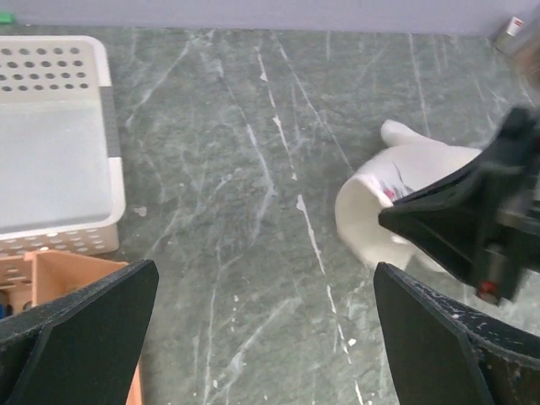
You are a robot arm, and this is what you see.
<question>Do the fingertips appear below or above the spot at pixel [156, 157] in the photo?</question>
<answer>below</answer>
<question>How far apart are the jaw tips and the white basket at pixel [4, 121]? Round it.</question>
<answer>about 41 centimeters</answer>
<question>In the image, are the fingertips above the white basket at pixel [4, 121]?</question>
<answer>no</answer>
